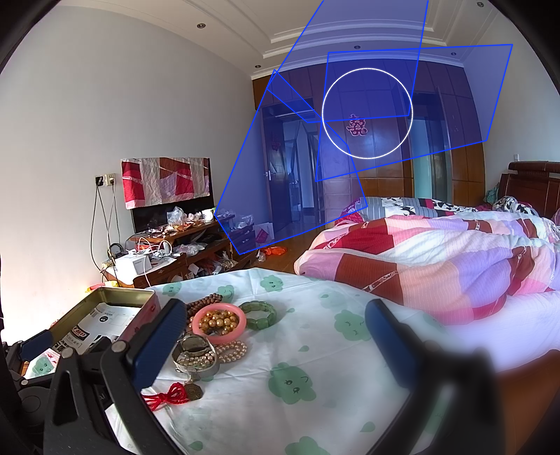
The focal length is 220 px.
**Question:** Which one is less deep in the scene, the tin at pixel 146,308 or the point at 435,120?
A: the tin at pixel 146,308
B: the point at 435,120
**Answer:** A: the tin at pixel 146,308

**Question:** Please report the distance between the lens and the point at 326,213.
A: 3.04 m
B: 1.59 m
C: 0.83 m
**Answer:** A: 3.04 m

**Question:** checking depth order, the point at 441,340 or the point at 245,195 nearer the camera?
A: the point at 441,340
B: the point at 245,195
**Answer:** A: the point at 441,340

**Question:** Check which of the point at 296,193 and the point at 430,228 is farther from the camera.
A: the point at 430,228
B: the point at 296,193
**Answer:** B: the point at 296,193

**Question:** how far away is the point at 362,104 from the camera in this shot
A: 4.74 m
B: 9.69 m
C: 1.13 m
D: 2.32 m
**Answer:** D: 2.32 m

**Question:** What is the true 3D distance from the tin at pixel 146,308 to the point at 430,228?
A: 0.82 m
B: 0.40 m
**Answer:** A: 0.82 m

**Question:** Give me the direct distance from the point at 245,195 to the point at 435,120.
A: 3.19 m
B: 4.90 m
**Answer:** A: 3.19 m

